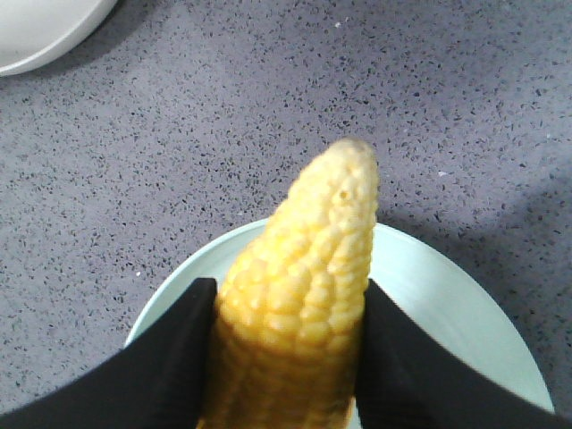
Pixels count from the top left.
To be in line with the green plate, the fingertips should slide 6.5 centimetres to the right.
